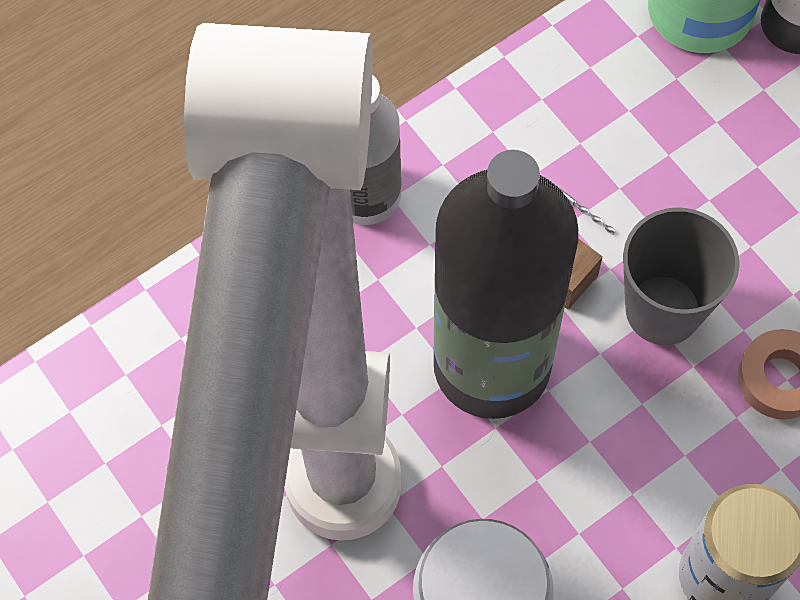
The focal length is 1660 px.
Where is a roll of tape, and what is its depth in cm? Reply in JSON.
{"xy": [756, 377], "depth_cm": 120.5}
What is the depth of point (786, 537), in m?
1.05
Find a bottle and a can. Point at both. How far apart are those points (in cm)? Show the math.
Bottle: pixel (501, 285), depth ≈ 99.6 cm
Can: pixel (742, 546), depth ≈ 105.3 cm
Gap across the image ≈ 22.8 cm
Depth gap = 105.3 - 99.6 = 5.7 cm
Straight-line distance = √(gap across the image² + depth gap²) = √(22.8² + 5.7²) = 23.5 cm
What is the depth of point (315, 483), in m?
1.13
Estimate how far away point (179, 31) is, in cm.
222.7
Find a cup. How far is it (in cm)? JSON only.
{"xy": [676, 273], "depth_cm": 124.5}
